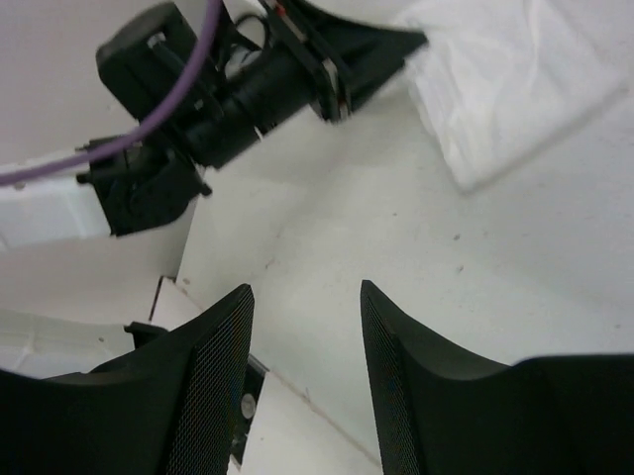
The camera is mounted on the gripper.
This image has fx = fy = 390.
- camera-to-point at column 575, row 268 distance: 0.255 metres
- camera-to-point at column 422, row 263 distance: 0.343 metres
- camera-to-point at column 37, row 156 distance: 0.610 metres
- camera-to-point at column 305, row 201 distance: 0.484 metres
